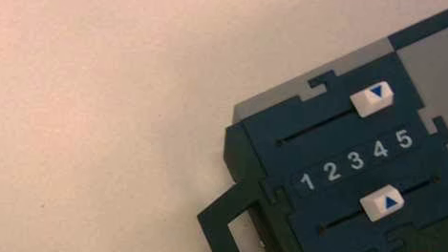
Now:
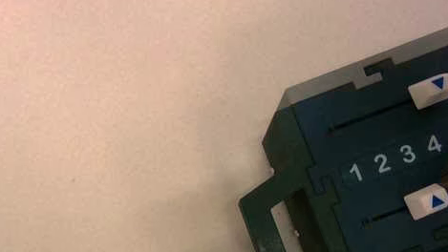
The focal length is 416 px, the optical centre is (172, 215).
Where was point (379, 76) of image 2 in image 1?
[323, 88]
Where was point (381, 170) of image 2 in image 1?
[331, 178]
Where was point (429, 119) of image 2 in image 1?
[373, 126]
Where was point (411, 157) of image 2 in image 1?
[358, 163]
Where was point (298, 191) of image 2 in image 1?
[253, 203]
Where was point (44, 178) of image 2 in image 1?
[14, 205]
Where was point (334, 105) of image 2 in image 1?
[282, 118]
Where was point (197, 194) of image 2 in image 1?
[164, 211]
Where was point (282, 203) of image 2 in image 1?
[244, 215]
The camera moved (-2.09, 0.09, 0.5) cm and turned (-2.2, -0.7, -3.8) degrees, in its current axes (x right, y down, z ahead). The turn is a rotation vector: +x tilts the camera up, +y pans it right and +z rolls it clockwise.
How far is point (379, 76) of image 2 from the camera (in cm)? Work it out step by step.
Match in image 1: (323, 88)
Lens distortion: small
Corrected for the turn = (323, 88) rotated by (2.2, 0.7, 3.8) degrees = (339, 80)
Parallax in x = 339 − 379 = -40 px
Pixels from centre = 339 − 172 = 167 px
Depth = (focal length × move right − pixels from centre × move ahead) / parallax = (416 × (-2.09) − 167 × 0.5) / (-40) = (-869.44 − 83.5) / (-40) = -952.94 / (-40) = 23.8 cm
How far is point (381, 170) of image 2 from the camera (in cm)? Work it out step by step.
Match in image 1: (331, 178)
Lens distortion: small
Corrected for the turn = (331, 178) rotated by (2.2, 0.7, 3.8) degrees = (340, 173)
Parallax in x = 340 − 381 = -41 px
Pixels from centre = 340 − 172 = 168 px
Depth = (focal length × move right − pixels from centre × move ahead) / parallax = (416 × (-2.09) − 168 × 0.5) / (-41) = (-869.44 − 84) / (-41) = -953.44 / (-41) = 23.3 cm
